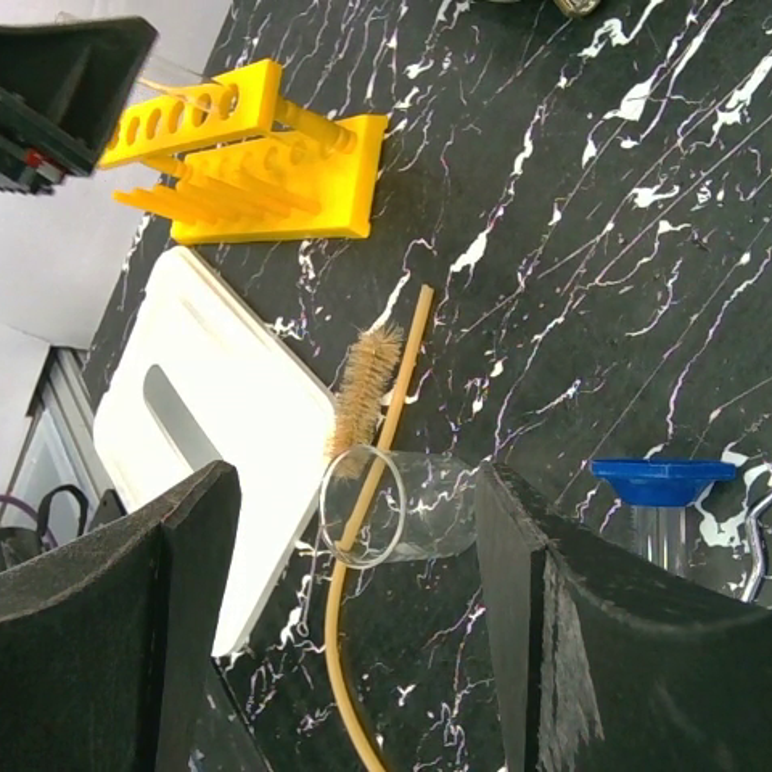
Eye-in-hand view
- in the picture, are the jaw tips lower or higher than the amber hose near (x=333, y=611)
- The jaw tips are higher in the picture.
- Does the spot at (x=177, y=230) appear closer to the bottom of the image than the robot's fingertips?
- No.
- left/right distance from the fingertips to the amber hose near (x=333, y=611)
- Should be 24 millimetres left.
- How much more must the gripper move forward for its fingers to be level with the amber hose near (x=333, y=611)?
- 88 millimetres more.
